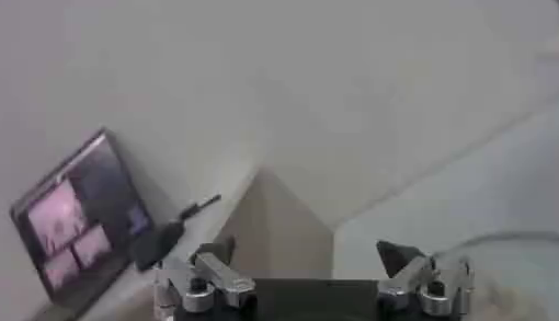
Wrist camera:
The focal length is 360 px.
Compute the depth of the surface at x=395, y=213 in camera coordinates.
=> Around 24.6 inches.
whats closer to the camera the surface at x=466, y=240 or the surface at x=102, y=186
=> The surface at x=466, y=240.
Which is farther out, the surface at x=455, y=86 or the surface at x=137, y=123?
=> The surface at x=137, y=123.
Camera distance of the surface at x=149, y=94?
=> Around 27.9 inches.
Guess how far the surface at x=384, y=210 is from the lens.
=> Around 25.8 inches.
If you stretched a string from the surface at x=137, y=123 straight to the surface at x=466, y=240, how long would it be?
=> Around 24.4 inches.
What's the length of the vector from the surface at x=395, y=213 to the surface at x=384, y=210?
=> Around 1.2 inches.
